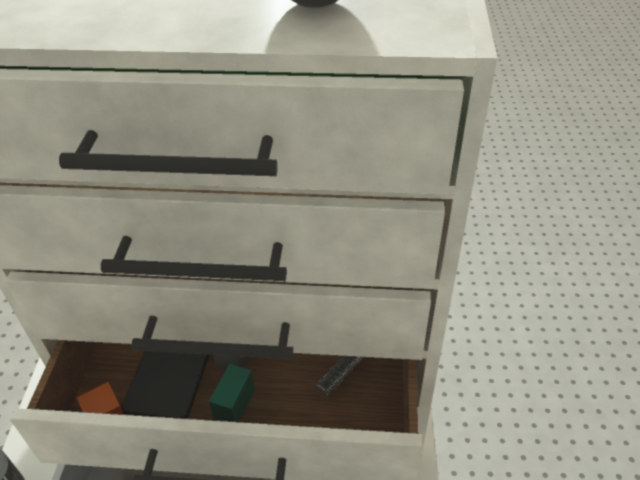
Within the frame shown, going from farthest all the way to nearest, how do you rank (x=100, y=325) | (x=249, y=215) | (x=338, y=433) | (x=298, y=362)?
1. (x=298, y=362)
2. (x=100, y=325)
3. (x=338, y=433)
4. (x=249, y=215)

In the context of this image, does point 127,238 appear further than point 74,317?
No

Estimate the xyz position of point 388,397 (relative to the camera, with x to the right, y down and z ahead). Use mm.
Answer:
(74, 170, 690)

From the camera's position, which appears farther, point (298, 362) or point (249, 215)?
point (298, 362)

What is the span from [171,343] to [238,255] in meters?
0.11

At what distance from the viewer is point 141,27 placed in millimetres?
433

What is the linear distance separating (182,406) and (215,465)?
0.280 feet

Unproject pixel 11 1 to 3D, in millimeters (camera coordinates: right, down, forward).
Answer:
(-225, -174, 466)

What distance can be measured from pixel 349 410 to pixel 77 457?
0.28 meters

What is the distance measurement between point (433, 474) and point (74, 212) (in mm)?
507

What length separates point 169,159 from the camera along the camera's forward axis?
415 mm

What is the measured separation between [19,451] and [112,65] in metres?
0.57

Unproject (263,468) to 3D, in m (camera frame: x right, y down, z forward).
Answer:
(-0.054, 0.220, 0.616)

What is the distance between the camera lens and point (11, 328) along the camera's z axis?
6.168ft

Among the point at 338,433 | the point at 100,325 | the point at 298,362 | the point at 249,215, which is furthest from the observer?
the point at 298,362

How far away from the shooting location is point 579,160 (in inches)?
93.53

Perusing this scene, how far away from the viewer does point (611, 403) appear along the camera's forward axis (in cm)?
166.2

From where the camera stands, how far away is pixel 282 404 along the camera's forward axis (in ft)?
2.25

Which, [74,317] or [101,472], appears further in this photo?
[101,472]

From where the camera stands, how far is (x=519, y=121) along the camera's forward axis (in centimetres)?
256.0

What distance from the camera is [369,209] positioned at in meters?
0.47

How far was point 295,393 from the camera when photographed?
2.285 ft

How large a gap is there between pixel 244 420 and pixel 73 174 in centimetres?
32.9
